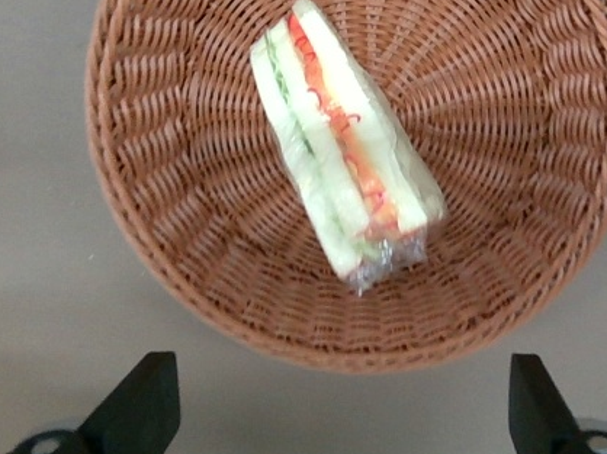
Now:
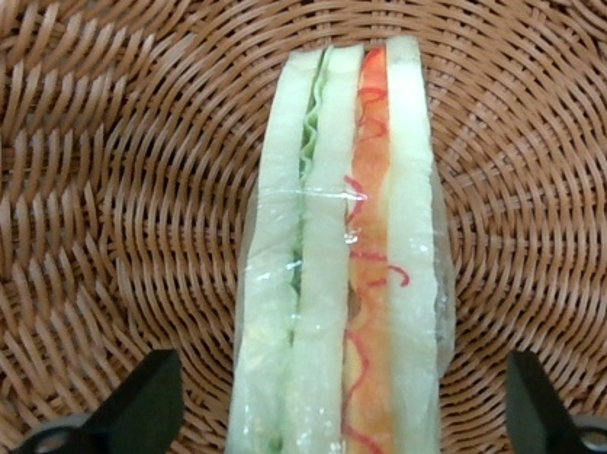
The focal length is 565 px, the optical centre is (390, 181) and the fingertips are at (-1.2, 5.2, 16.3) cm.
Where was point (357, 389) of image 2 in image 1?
[359, 176]
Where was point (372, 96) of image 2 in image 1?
[302, 42]
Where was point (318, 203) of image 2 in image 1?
[301, 110]
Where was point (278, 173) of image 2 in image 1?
[275, 109]
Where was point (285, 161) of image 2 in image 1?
[276, 102]
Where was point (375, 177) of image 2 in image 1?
[319, 80]
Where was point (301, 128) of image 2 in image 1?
[275, 81]
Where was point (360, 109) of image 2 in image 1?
[299, 52]
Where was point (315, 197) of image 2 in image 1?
[298, 108]
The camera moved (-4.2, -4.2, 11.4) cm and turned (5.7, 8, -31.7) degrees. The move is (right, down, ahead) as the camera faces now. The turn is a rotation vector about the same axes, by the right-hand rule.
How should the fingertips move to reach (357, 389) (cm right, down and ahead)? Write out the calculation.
Match in image 1: (359, 176)
Lens distortion: small
With the camera's turn undone = (359, 176) rotated by (-5.7, -8, 31.7) degrees = (275, 192)
Shift in y = 192 - 389 = -197 px
Pixels from centre = 192 - 181 = 11 px
Depth = (focal length * move down - pixels from centre * move ahead) / shift = (565 * (-4.2) - 11 * 11.4) / (-197) = (-2373 - 125.4) / (-197) = -2498.4 / (-197) = 12.7 cm
Right of the camera = (x - centre x) * depth / focal length = (357 - 390) * 12.7 / 565 = -0.7 cm
Down from the camera = (y - centre y) * depth / focal length = (389 - 181) * 12.7 / 565 = 4.7 cm
Offset = (right, down, depth) - fingertips = (-0.7, 4.7, 12.7) - (-1.2, 5.2, 16.3) = (0.5, -0.5, -3.6) cm
Would closing now pinch that exact spot? maybe
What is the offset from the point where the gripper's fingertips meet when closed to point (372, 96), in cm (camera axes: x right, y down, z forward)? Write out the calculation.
Match in image 1: (302, 42)
Lens distortion: small
With the camera's turn undone = (302, 42) rotated by (-5.7, -8, 31.7) degrees = (298, 49)
Shift in x = 298 - 372 = -74 px
Pixels from centre = 298 - 390 = -92 px
Depth = (focal length * move right - pixels from centre * move ahead) / shift = (565 * (-4.2) - (-92) * 11.4) / (-74) = (-2373 - (-1048.8)) / (-74) = -1324.2 / (-74) = 17.9 cm
Right of the camera = (x - centre x) * depth / focal length = (372 - 390) * 17.9 / 565 = -0.6 cm
Down from the camera = (y - centre y) * depth / focal length = (96 - 181) * 17.9 / 565 = -2.7 cm
Offset = (right, down, depth) - fingertips = (-0.6, -2.7, 17.9) - (-1.2, 5.2, 16.3) = (0.6, -7.9, 1.6) cm
Would closing now pinch that exact spot? no
